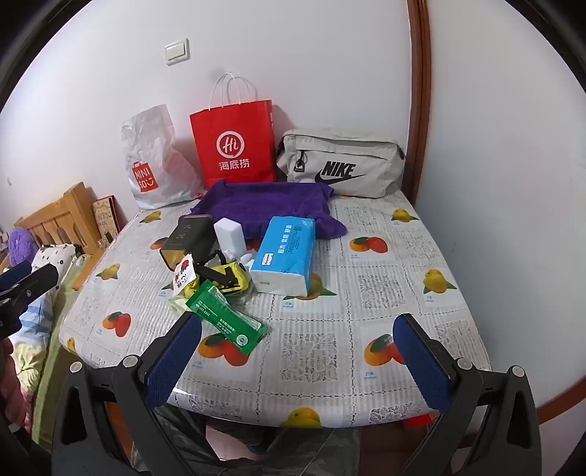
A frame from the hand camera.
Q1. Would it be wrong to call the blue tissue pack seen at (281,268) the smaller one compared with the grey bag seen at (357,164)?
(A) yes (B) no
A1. B

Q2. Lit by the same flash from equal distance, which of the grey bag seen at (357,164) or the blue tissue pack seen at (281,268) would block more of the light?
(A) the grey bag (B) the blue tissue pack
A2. A

